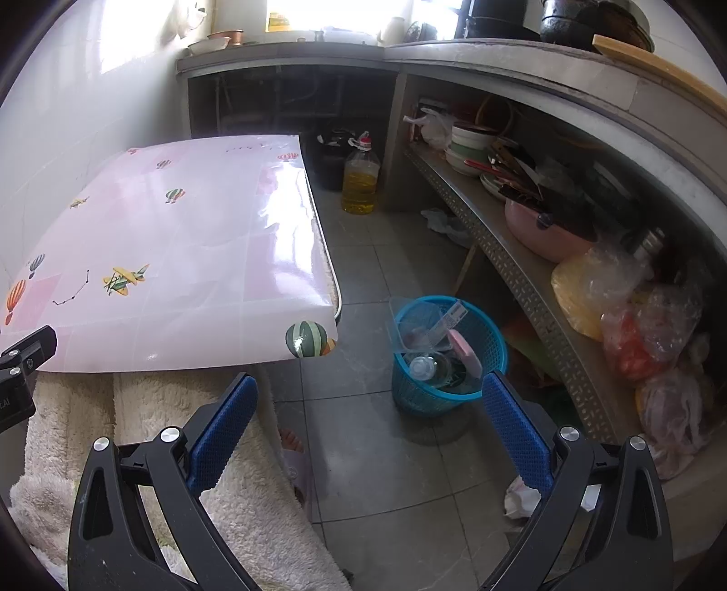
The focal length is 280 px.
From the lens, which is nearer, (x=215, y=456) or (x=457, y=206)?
(x=215, y=456)

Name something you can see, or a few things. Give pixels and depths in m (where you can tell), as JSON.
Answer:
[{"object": "pink pot", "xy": [543, 232]}, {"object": "bottle", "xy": [425, 366], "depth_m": 0.441}, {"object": "blue basket", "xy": [448, 355]}, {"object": "desk", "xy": [191, 255], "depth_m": 0.240}, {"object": "grey tiled floor", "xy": [386, 468], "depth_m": 0.522}, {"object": "clear plastic box", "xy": [416, 325]}]

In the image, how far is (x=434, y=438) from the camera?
0.581 metres

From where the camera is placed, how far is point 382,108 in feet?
4.238

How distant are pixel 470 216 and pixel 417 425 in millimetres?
523

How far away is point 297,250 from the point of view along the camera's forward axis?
260 millimetres

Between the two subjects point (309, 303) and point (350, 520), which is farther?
point (350, 520)

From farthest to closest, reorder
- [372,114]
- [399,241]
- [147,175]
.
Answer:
[372,114]
[399,241]
[147,175]

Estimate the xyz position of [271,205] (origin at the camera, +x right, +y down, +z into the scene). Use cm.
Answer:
(-12.1, -11.4, 31.8)

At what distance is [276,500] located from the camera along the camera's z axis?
16.0 centimetres

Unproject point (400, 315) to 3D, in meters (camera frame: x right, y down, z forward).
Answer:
(0.062, 0.036, 0.553)

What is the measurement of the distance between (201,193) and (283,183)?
128mm

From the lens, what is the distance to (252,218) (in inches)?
11.56

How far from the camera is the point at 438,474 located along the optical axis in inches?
20.53

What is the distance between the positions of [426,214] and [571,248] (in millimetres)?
863

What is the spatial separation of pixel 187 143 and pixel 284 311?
654 millimetres

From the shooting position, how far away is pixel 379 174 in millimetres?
1206

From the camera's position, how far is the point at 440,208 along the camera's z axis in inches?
50.13
